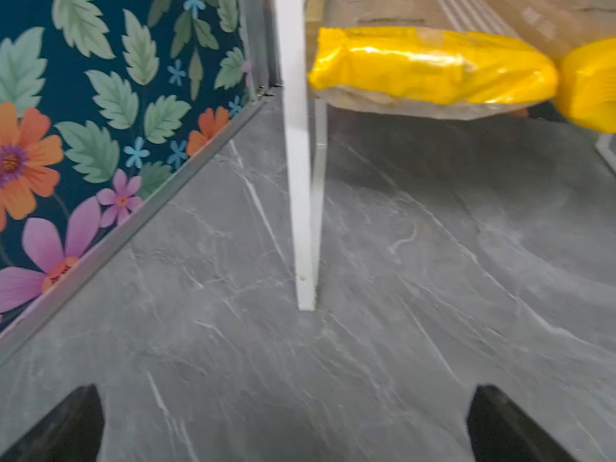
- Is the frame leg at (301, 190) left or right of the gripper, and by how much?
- 9mm to the right
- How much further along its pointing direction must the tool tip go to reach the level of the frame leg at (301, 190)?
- 136mm
